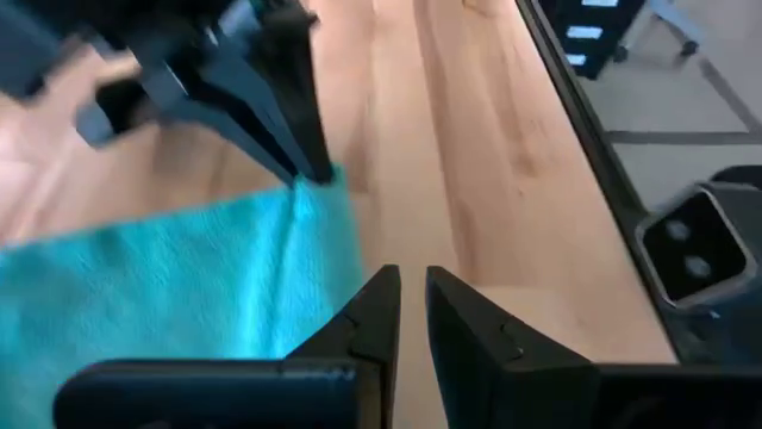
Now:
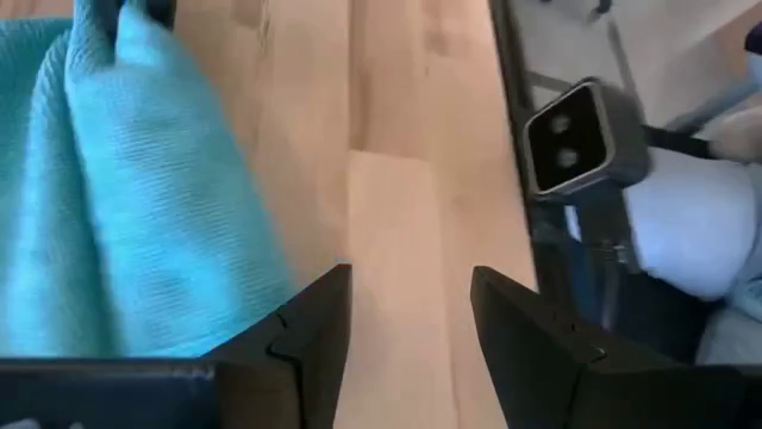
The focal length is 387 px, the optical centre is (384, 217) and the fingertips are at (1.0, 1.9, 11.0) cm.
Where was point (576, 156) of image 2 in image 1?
[710, 266]
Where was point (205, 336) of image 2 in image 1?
out of view
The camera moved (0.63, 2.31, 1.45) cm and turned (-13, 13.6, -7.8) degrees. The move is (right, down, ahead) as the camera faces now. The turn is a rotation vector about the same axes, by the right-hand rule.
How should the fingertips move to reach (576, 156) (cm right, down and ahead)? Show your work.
Same point in image 1: (710, 266)
Lens distortion: small
Corrected for the turn = (710, 266) rotated by (13, -13.6, 7.8) degrees = (572, 208)
Disparity in y = 208 − 156 = 52 px
Pixels from centre = 208 − 217 = -9 px
Depth = (focal length × move down − pixels from centre × move ahead) / disparity = (387 × 2.31 − (-9) × 1.45) / 52 = (893.97 − (-13.05)) / 52 = 907.02 / 52 = 17.4 cm
Right of the camera = (x − centre x) × depth / focal length = (576 − 384) × 17.4 / 387 = 8.6 cm
Down from the camera = (y − centre y) × depth / focal length = (156 − 217) × 17.4 / 387 = -2.7 cm
Offset = (right, down, depth) − fingertips = (8.6, -2.7, 17.4) − (1.0, 1.9, 11.0) = (7.6, -4.6, 6.4) cm
If I closed now, would that point be between the fingertips? no
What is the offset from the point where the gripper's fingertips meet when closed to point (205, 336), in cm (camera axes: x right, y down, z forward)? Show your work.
Same point in image 1: out of view, so can't triangulate
Depth ≈ 10.4 cm
Right of the camera = (x − centre x) × depth / focal length = (205 − 384) × 10.4 / 387 = -4.8 cm
Down from the camera = (y − centre y) × depth / focal length = (336 − 217) × 10.4 / 387 = 3.2 cm
Offset = (right, down, depth) − fingertips = (-4.8, 3.2, 10.4) − (1.0, 1.9, 11.0) = (-5.8, 1.3, -0.6) cm
If I closed now, would that point be between the fingertips? no
